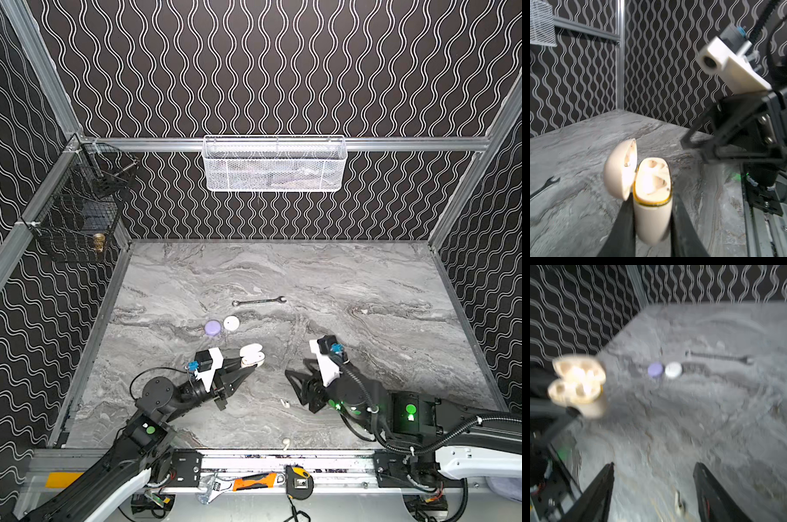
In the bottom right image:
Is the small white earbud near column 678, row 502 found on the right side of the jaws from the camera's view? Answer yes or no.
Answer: Yes
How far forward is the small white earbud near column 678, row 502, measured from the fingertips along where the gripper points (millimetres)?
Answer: 72
